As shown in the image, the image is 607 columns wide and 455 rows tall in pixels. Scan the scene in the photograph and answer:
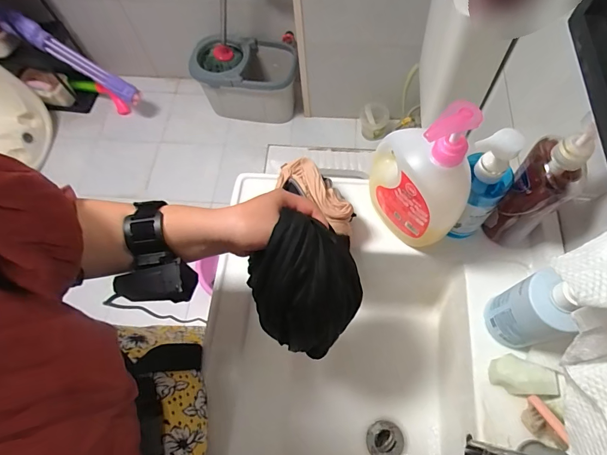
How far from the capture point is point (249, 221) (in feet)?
1.18

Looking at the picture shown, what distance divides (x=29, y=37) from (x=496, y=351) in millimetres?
1842

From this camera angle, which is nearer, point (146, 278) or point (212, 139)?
point (146, 278)

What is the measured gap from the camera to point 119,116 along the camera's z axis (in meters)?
1.75

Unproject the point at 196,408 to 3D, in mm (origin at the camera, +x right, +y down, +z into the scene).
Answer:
(-123, 212, 422)

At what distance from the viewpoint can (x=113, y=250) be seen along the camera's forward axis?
36.7 centimetres

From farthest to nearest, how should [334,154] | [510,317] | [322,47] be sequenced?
1. [334,154]
2. [322,47]
3. [510,317]

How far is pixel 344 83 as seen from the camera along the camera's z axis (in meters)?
1.57

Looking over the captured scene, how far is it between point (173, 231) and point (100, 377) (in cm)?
14.5

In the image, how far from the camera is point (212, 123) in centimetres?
169.8

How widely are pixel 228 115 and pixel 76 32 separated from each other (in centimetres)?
69.7

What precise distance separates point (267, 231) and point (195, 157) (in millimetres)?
1479

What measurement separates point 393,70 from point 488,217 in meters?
1.14

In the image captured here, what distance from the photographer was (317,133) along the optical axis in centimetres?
166.9

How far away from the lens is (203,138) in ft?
5.55

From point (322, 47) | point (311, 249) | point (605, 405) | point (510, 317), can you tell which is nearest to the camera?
point (605, 405)

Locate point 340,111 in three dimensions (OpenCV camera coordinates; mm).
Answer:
(171, -514, 1646)

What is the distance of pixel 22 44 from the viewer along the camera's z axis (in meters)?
1.49

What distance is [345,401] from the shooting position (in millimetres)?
600

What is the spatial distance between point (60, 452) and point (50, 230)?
0.17m

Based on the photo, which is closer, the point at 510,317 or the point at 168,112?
the point at 510,317

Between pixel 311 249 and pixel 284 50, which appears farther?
pixel 284 50

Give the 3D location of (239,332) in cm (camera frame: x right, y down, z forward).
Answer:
(-8.9, 15.0, 51.4)
